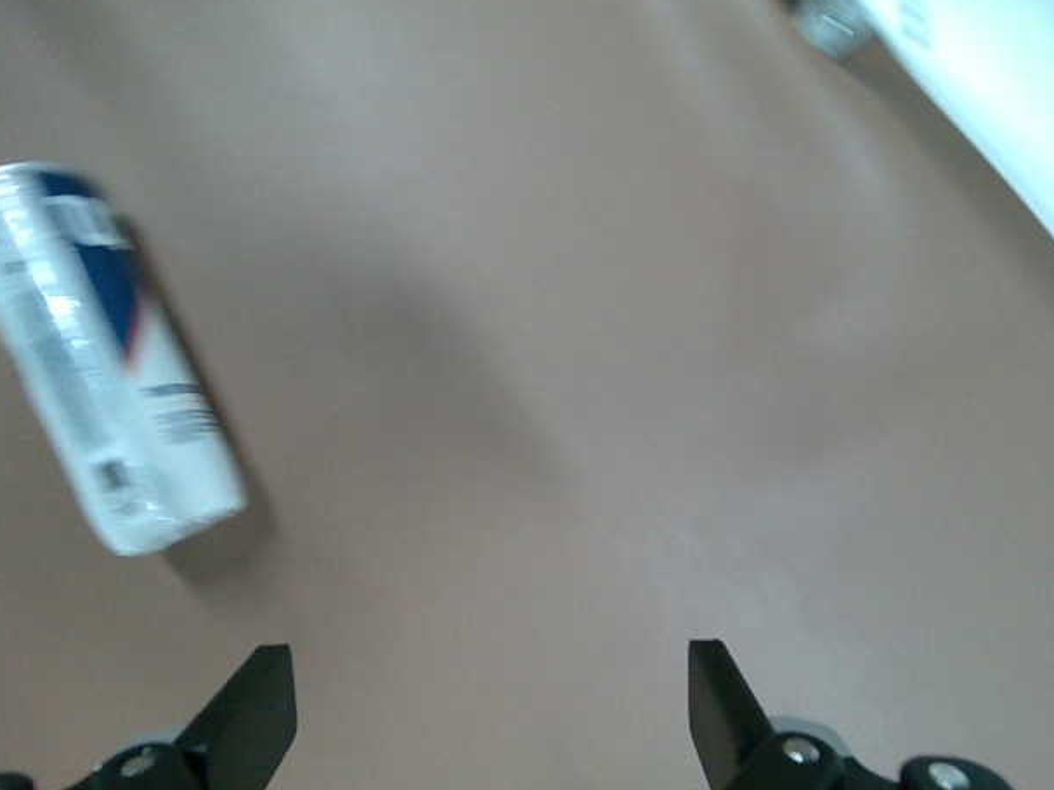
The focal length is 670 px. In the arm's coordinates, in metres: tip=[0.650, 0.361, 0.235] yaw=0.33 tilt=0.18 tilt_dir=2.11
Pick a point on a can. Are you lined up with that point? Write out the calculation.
Can: at (118, 397)
Where the gripper would land: (530, 532)
Gap right in the picture: about -0.212 m
Gap up in the picture: about 0.079 m
Picture right, in the arm's axes = (cos(yaw), sin(yaw)) = (cos(0.33), sin(0.33)) = (0.946, 0.324)
Picture up, in the arm's axes = (-sin(yaw), cos(yaw)) = (-0.324, 0.946)
Move = gap right * picture right + gap up * picture up = -0.212 * (0.946, 0.324) + 0.079 * (-0.324, 0.946) = (-0.226, 0.006) m
Target = tip + move = (0.650, 0.361) + (-0.226, 0.006) = (0.424, 0.367) m
Distance to move = sqrt((-0.226)^2 + 0.006^2) = 0.226 m
Lined up (within 0.02 m)? 0.226 >= 0.02, so no
